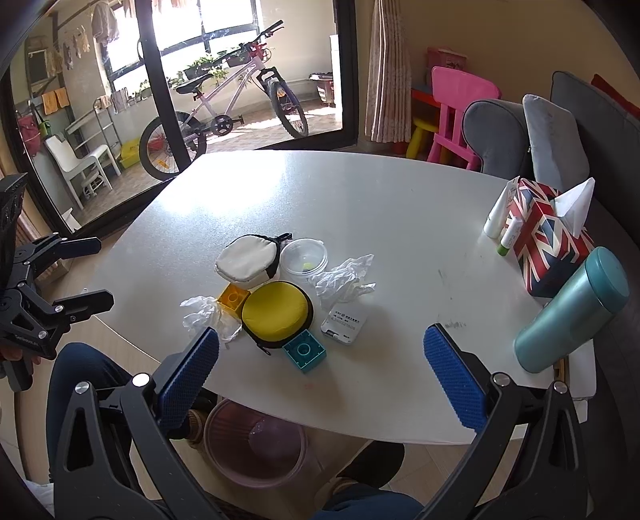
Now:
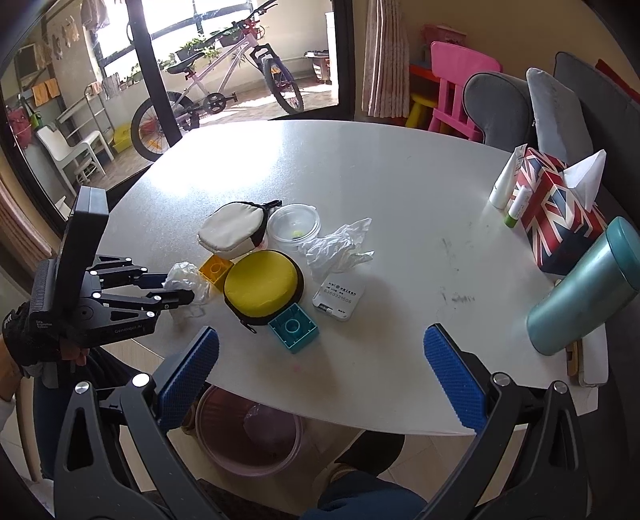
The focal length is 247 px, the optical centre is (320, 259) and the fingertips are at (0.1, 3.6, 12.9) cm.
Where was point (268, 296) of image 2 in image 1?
[282, 323]
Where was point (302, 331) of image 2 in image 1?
[312, 354]
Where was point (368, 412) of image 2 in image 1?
[372, 421]
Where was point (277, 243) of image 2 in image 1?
[289, 274]
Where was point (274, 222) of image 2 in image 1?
[286, 255]
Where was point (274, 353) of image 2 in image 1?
[287, 372]
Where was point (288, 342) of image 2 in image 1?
[300, 363]
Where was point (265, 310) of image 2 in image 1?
[279, 335]
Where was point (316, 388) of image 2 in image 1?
[324, 402]
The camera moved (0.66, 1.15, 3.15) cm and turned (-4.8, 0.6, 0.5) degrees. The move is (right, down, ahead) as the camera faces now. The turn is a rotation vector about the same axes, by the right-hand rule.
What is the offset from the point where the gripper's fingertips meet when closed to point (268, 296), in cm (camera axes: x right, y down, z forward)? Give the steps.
In image 1: (282, 323)
Lens distortion: small
Corrected for the turn = (282, 323) rotated by (4.8, -0.6, -0.5) degrees = (281, 302)
Disparity in x = 281 - 268 = 13 px
Pixels from centre = 281 - 320 = -39 px
Depth = (focal length * move right - pixels from centre * move ahead) / disparity = (247 * 0.66 - (-39) * 3.15) / 13 = (163.02 - (-122.85)) / 13 = 285.87 / 13 = 22.0 cm
Right of the camera = (x - centre x) * depth / focal length = (268 - 320) * 22.0 / 247 = -4.6 cm
Down from the camera = (y - centre y) * depth / focal length = (296 - 259) * 22.0 / 247 = 3.3 cm
Offset = (right, down, depth) - fingertips = (-4.6, 3.3, 22.0) - (0.1, 3.6, 12.9) = (-4.7, -0.3, 9.1) cm
Would the fingertips close on that exact spot? no
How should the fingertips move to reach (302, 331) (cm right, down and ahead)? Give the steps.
In image 1: (312, 354)
Lens distortion: small
Corrected for the turn = (312, 354) rotated by (4.8, -0.6, -0.5) degrees = (310, 331)
Disparity in x = 310 - 302 = 8 px, too small to triangulate
Depth by eye: about 20.5 cm
Right of the camera: about -1.5 cm
Down from the camera: about 6.2 cm
Offset = (right, down, depth) - fingertips = (-1.5, 6.2, 20.5) - (0.1, 3.6, 12.9) = (-1.6, 2.6, 7.6) cm
Would the fingertips close on that exact spot? no
